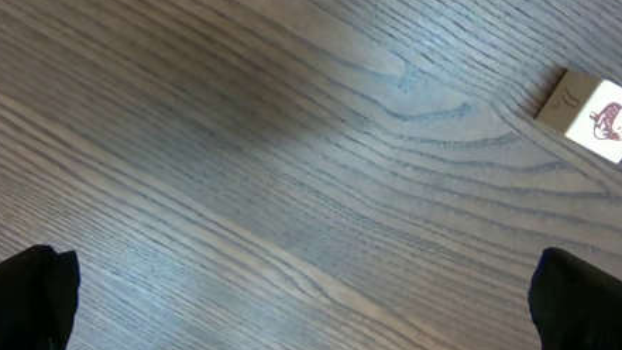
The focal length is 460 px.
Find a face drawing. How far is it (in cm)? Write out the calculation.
Location: (618, 126)
Opposite edges: (614, 103), (614, 140)
Span in the image = 140 - 103 = 37 px
Real span: about 1.7 cm
Distance from the camera = focal length * real span / span in the image = 460 * 1.7 / 37 = 21.1 cm
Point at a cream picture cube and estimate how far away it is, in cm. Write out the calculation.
Location: (593, 110)
Opposite edges: (580, 143), (613, 84)
Span in the image = sqrt((613 - 580)^2 + (143 - 84)^2) = 68 px
Real span: about 3.0 cm
Distance from the camera = focal length * real span / span in the image = 460 * 3.0 / 68 = 20.3 cm
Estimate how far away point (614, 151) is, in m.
0.210
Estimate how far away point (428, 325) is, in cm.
26.8
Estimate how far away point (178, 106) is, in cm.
23.8
